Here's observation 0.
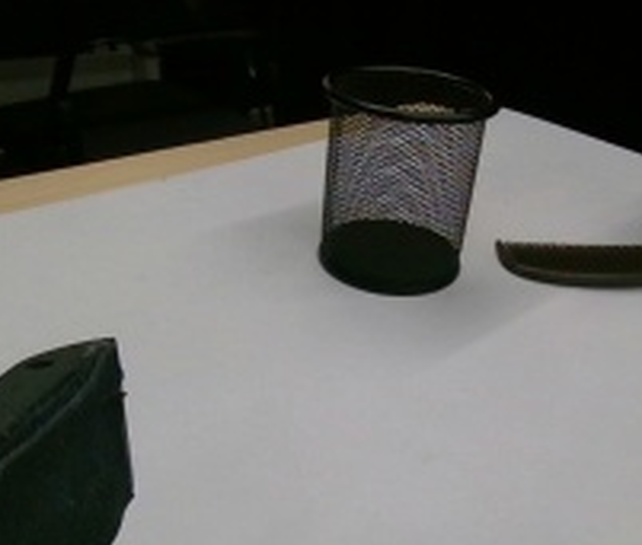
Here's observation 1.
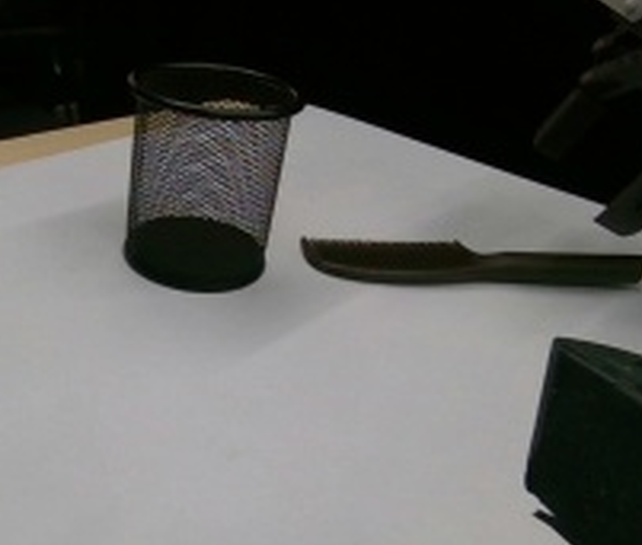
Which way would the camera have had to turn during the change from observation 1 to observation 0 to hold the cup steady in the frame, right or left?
right

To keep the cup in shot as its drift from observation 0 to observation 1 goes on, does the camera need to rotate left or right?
left

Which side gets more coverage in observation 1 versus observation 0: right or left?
right

